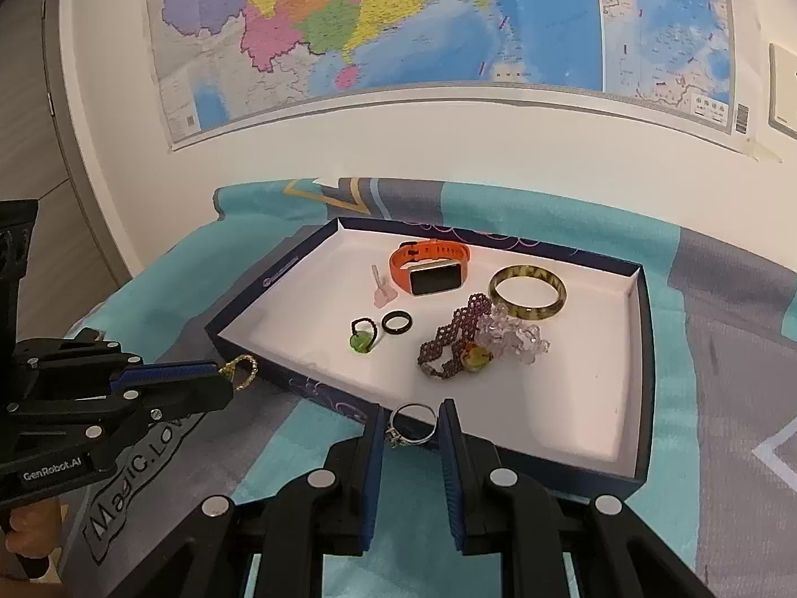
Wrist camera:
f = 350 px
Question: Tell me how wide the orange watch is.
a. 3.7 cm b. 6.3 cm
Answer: b

